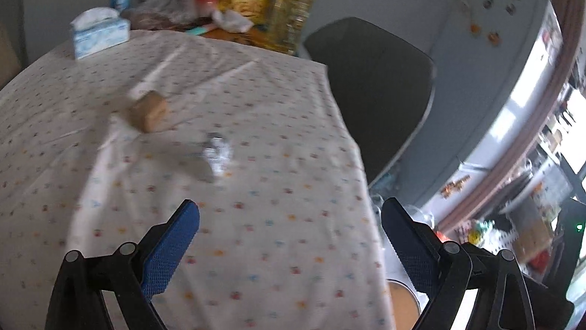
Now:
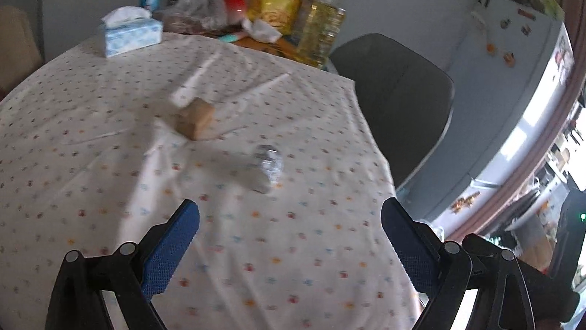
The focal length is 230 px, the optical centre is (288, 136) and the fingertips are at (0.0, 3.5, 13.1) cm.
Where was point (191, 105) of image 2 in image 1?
[144, 99]
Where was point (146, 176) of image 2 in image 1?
[98, 170]
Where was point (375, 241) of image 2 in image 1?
[336, 232]
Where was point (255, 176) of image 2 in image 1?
[203, 165]
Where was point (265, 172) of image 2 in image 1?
[207, 160]
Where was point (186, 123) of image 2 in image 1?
[139, 116]
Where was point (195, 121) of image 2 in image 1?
[146, 114]
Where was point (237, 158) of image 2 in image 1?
[187, 148]
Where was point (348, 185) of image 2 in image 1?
[308, 172]
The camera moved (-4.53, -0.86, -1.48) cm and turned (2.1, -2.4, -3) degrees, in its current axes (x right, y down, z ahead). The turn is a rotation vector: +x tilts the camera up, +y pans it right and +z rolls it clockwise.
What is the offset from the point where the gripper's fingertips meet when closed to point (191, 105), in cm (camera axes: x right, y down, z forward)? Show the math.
Match in image 1: (144, 99)
Lens distortion: too large to triangulate
Estimated depth ~ 25.8 cm
Right of the camera ~ -11.8 cm
Down from the camera ~ -3.7 cm
From the fingertips = (right, down, depth) - fingertips = (-11.8, -3.7, 25.8) - (0.0, 3.5, 13.1) = (-11.8, -7.2, 12.7) cm
Between the fingers? no
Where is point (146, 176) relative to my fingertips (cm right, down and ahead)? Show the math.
Match in image 1: (98, 170)
Lens distortion: too large to triangulate
Estimated depth ~ 18.7 cm
Right of the camera ~ -13.7 cm
Down from the camera ~ 3.8 cm
From the fingertips = (right, down, depth) - fingertips = (-13.7, 3.8, 18.7) - (0.0, 3.5, 13.1) = (-13.7, 0.3, 5.6) cm
Between the fingers? no
